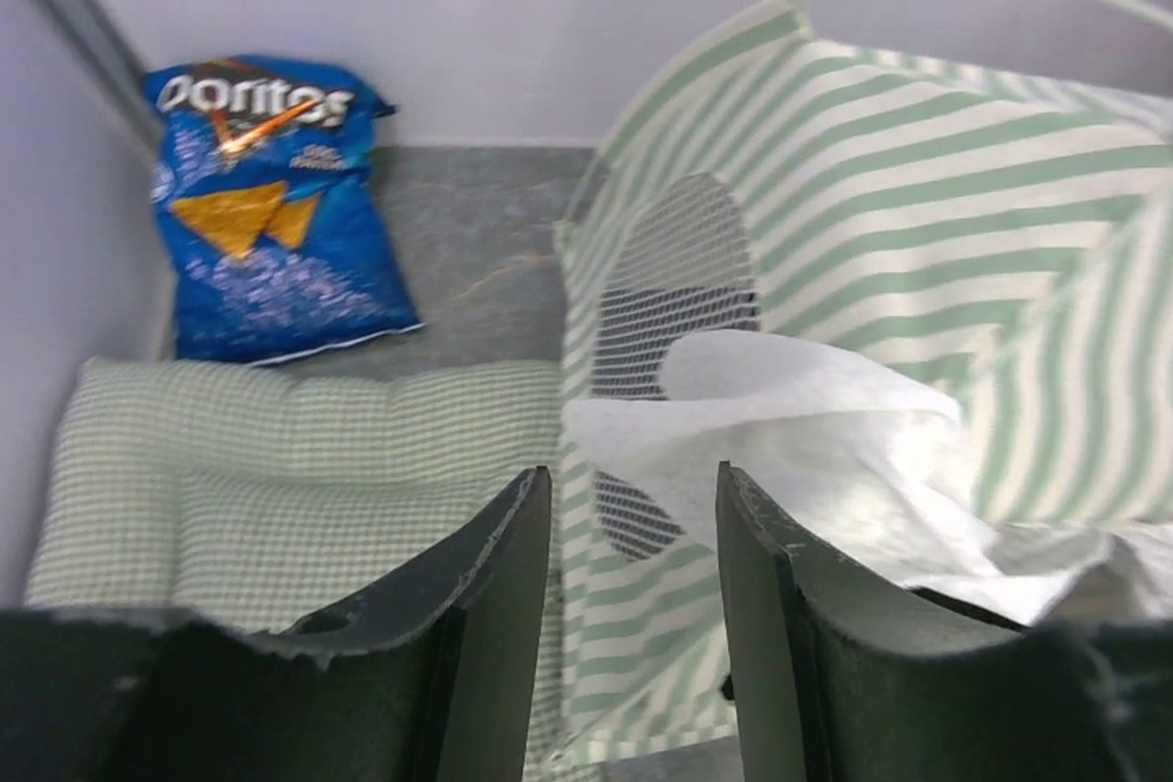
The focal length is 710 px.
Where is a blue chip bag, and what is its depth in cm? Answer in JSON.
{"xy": [292, 292], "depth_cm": 51.3}
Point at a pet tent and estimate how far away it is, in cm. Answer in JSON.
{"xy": [968, 220], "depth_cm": 25.5}
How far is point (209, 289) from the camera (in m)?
0.50
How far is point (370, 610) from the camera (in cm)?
7.5
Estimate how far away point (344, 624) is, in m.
0.07
